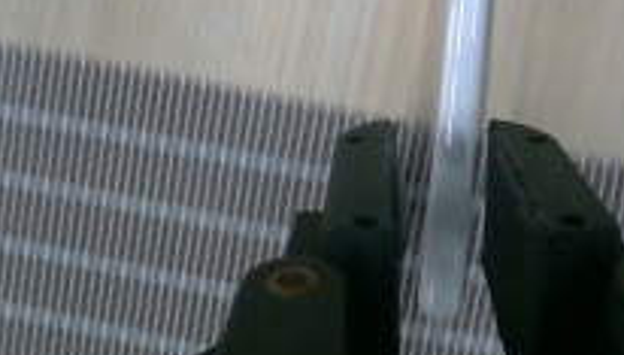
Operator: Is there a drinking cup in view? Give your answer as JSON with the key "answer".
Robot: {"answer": "no"}
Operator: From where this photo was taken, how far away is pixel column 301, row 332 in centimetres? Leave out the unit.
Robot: 6.3
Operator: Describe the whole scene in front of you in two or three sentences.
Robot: A slim, pale rod lies between the two fingers of my gripper. Beneath it is a woven mat with light stripes, and a light wood-grain surface shows beyond the mat's edge.
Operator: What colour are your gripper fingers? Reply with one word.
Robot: Black
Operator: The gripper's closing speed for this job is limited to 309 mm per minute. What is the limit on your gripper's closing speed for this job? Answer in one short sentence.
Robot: My gripper's closing speed is limited to 309 mm per minute.
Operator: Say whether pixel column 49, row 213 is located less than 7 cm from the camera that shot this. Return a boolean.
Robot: false
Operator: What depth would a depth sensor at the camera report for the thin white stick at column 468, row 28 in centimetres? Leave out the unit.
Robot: 11.7
